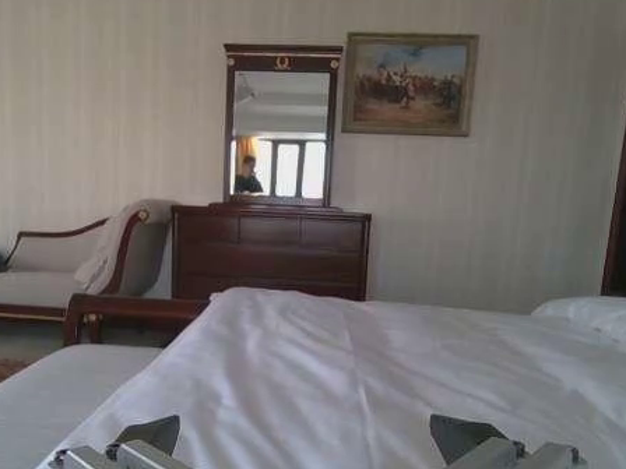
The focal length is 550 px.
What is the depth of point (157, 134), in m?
3.657
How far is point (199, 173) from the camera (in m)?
3.674
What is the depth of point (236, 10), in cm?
349.3
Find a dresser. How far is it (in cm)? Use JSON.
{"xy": [309, 250], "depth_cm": 321.5}
